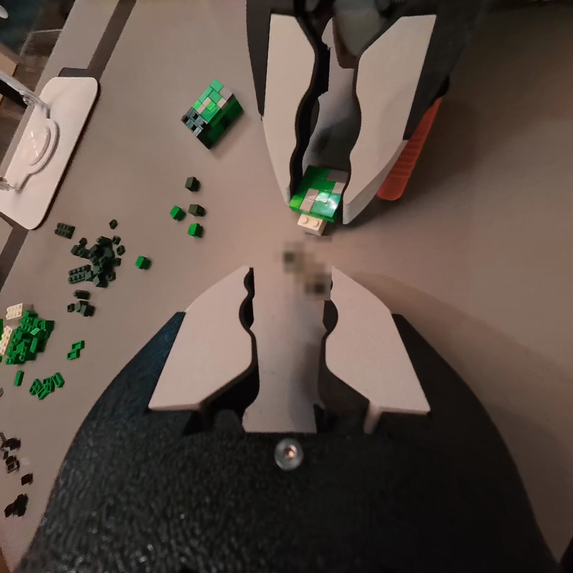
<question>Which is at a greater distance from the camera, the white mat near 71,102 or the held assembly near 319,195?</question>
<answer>The white mat</answer>
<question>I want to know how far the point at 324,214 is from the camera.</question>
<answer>152 mm</answer>
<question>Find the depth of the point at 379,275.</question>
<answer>153 mm</answer>
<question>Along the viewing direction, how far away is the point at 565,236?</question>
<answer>121 mm</answer>
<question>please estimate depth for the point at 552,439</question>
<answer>111 mm</answer>
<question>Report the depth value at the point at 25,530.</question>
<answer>236 mm</answer>
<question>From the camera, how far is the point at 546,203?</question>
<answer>126 mm</answer>
